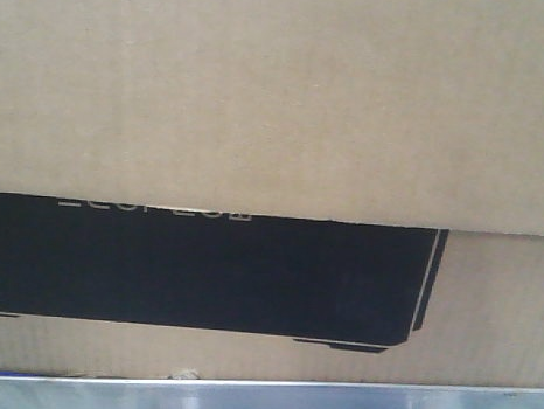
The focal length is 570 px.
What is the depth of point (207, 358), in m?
0.292
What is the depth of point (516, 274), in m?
0.255
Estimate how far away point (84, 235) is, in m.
0.256
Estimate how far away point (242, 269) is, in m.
0.263
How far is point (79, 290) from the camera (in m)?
0.273
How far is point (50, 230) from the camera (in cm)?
25.6
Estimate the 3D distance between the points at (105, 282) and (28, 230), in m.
0.041
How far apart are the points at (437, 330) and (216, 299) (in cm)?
10.7
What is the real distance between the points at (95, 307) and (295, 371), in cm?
10.5
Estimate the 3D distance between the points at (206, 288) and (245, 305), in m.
0.021
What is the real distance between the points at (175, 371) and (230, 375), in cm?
2.8
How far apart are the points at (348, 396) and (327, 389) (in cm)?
1.2
